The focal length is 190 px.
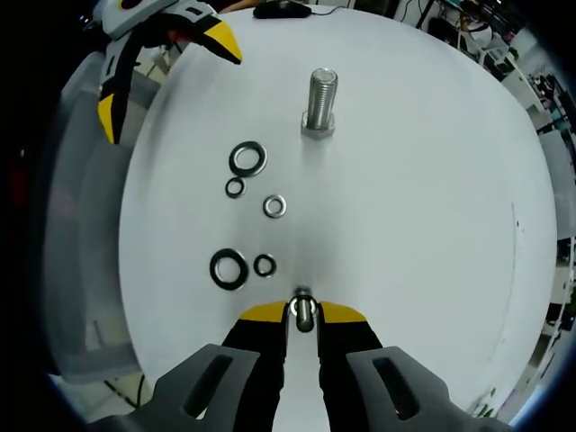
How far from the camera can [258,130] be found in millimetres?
167

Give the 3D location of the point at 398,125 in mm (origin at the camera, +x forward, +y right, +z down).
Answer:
(166, 111, -102)

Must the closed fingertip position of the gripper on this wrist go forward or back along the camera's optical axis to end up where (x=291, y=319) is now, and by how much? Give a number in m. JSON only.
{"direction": "forward", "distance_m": 0.019}

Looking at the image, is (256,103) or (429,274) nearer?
(429,274)

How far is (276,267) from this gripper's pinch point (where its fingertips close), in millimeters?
39

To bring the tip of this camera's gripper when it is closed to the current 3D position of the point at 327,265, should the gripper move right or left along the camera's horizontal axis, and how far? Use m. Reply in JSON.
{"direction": "right", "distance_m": 0.022}

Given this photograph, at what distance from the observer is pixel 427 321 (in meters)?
0.140

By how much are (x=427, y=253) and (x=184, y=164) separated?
0.255m

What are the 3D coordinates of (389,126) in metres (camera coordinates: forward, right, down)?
(0.165, 0.099, -0.098)

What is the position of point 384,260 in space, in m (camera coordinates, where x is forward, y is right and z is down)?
(0.150, 0.078, 0.035)

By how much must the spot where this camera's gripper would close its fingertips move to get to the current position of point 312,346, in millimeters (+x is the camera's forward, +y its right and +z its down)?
(16, 12, 50)

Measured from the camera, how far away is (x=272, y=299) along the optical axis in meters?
0.148

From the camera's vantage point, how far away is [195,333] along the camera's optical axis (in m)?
0.144

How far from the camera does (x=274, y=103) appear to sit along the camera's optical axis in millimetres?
170

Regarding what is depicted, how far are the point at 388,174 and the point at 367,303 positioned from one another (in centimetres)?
11.8

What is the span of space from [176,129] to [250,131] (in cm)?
9.5

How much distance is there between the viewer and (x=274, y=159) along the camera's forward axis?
0.162 meters

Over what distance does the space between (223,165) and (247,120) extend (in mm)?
53

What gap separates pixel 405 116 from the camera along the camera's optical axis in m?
0.167

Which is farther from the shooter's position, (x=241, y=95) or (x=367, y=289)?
(x=241, y=95)

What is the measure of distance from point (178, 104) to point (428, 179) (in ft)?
0.996

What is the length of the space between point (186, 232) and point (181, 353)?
0.135m

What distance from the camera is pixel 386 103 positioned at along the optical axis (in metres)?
0.169

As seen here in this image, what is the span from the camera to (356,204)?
15.6 cm
